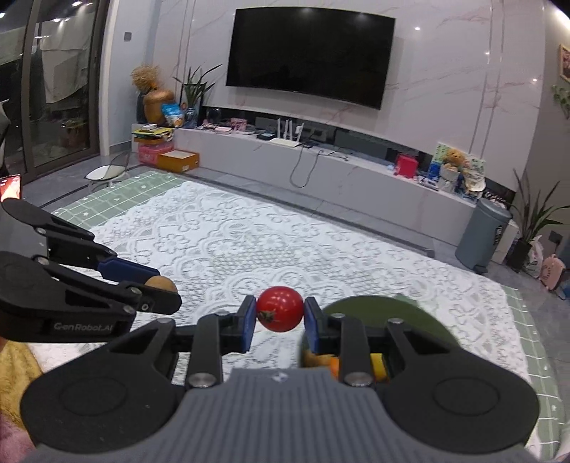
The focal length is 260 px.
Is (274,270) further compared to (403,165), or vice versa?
(403,165)

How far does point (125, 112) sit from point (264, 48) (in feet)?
5.494

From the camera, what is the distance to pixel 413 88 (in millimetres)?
1444

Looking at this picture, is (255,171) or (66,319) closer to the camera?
(66,319)

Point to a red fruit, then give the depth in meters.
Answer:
[280, 308], 0.137 meters

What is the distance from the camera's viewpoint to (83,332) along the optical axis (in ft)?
0.298

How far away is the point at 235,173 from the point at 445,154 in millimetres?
1576

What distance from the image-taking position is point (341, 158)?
5.588 feet

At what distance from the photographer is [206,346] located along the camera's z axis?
2.86 inches

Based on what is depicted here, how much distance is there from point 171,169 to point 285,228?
1751 mm

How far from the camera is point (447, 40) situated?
1.160 metres

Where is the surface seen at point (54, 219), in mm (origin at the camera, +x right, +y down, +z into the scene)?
(-163, -15, 140)

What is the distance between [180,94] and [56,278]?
2.624m

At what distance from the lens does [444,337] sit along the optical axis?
25.7 cm

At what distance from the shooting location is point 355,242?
570 millimetres

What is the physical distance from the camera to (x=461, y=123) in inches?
55.50

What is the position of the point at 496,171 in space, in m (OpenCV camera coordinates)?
(1.560, -0.497, 1.417)

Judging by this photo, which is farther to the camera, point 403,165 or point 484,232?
point 403,165
